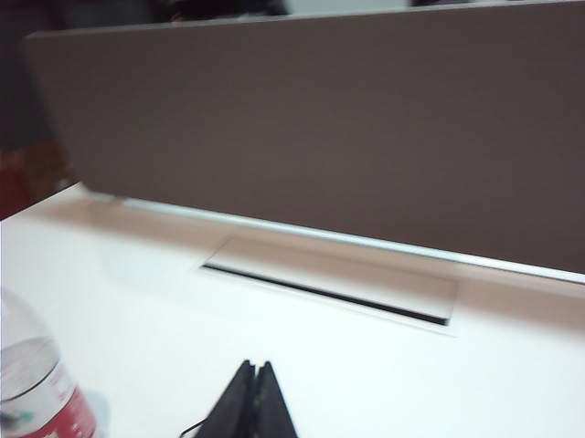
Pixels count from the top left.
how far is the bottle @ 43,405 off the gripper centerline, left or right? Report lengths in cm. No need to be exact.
19 centimeters left

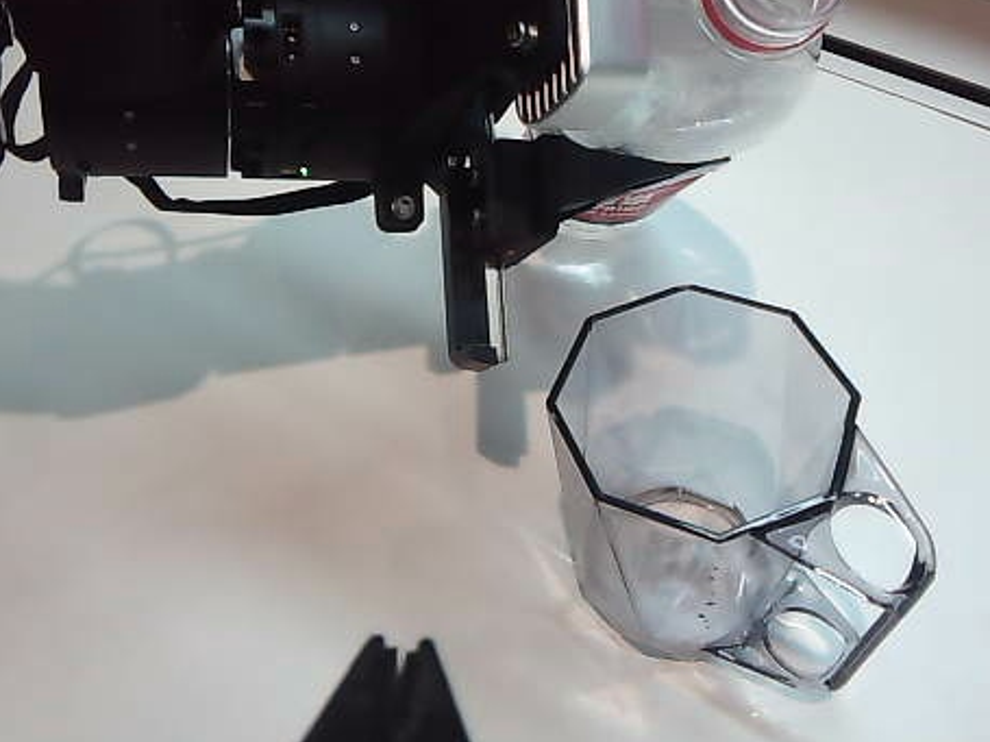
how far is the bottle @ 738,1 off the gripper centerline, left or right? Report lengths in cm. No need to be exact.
6 centimeters right

